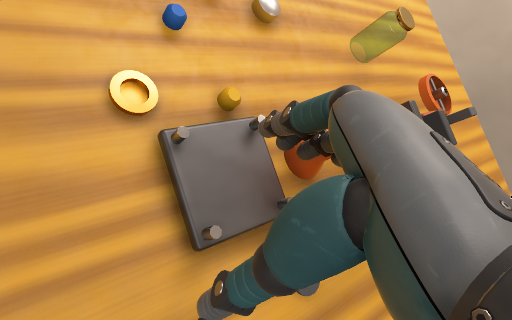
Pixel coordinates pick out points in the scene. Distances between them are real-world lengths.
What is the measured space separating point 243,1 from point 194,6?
0.317 ft

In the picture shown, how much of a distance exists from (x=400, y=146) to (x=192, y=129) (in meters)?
0.303

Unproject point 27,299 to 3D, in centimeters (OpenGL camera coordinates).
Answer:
(-18.7, -11.4, -26.3)

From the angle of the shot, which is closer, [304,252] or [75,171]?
[304,252]

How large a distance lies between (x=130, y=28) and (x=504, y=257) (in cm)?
42.1

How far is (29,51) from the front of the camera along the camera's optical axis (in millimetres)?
318

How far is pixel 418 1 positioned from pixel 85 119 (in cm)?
96.8

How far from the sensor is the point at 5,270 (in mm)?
261

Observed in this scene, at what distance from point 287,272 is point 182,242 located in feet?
0.842

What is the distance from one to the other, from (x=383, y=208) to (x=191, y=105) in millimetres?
348

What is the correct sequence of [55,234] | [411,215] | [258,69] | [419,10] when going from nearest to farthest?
[411,215] < [55,234] < [258,69] < [419,10]

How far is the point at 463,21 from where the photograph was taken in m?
1.709

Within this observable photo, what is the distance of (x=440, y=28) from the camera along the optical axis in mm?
1799

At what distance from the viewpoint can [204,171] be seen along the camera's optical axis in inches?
14.42

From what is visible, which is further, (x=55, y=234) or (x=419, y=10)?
(x=419, y=10)

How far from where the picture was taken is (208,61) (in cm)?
43.9

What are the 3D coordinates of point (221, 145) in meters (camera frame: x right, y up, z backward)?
(-0.042, 0.018, -0.389)

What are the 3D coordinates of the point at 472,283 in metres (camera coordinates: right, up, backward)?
(0.043, -0.024, -0.063)

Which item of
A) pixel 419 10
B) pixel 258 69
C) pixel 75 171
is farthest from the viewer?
pixel 419 10

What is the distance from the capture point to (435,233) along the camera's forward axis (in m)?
0.073

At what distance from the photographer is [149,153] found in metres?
0.356

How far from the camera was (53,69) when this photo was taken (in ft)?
1.069

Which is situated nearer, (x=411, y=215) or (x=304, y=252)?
(x=411, y=215)
